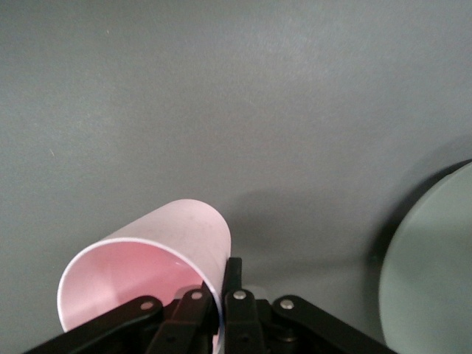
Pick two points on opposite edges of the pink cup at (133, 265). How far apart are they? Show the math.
Real span ≈ 6.7 cm
Opposite edges: (73, 257), (222, 278)
Span in the image = √((222 - 73)² + (278 - 257)²) = 150 px
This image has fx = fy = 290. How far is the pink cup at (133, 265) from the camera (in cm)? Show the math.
Distance = focal length × real span / span in the image = 290 × 6.7 / 150 = 13.0 cm
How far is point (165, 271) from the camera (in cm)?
19.0
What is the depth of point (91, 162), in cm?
25.4
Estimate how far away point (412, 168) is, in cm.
24.8
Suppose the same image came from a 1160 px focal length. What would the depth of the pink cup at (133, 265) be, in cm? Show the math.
Distance = focal length × real span / span in the image = 1160 × 6.7 / 150 = 51.8 cm
